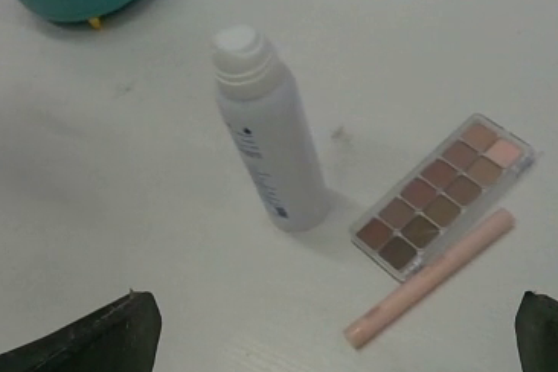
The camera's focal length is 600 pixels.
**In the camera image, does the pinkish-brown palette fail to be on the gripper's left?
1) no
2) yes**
2

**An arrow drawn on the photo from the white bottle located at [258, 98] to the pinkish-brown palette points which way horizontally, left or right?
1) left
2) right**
2

